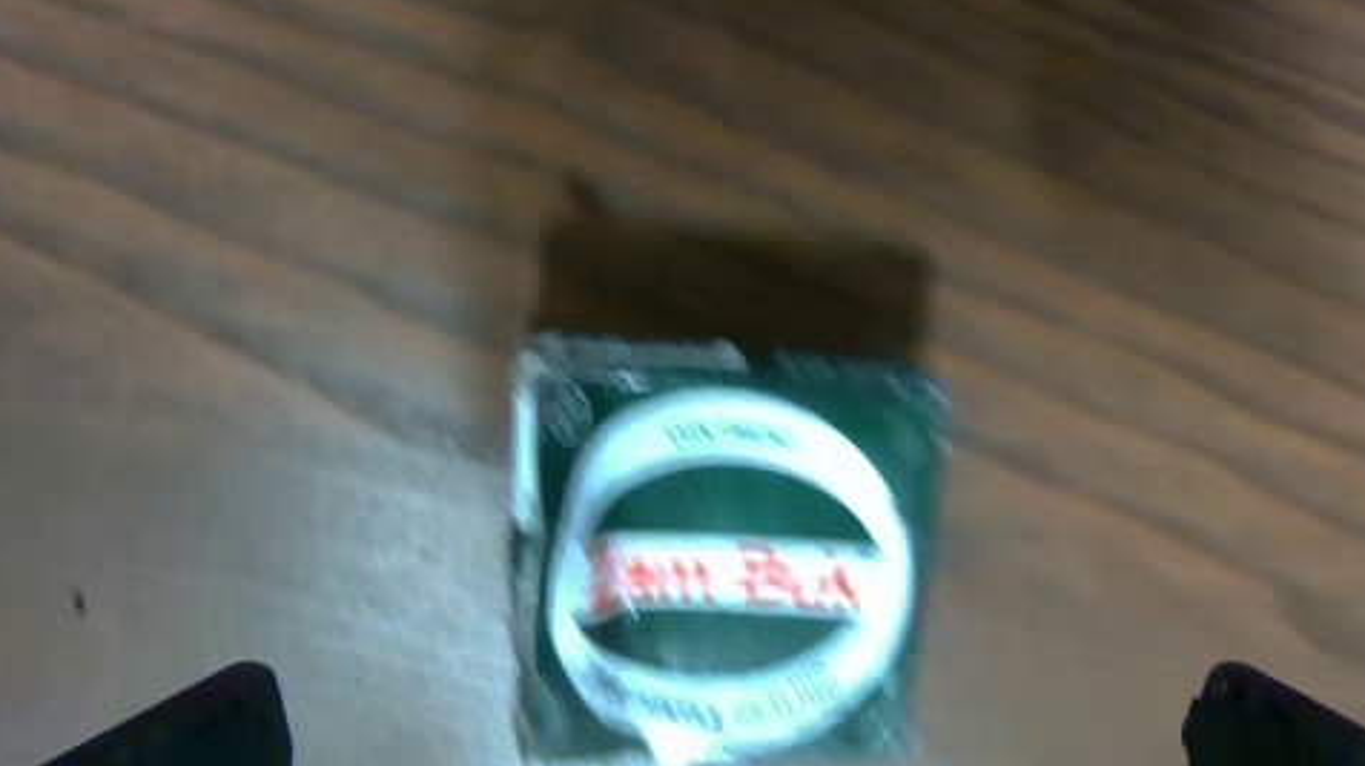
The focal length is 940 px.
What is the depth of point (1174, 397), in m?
0.164
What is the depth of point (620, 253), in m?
0.152
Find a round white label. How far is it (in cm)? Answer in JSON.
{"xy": [701, 715], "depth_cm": 13.8}
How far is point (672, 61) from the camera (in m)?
0.146
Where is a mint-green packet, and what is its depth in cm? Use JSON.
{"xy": [726, 466], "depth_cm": 13.3}
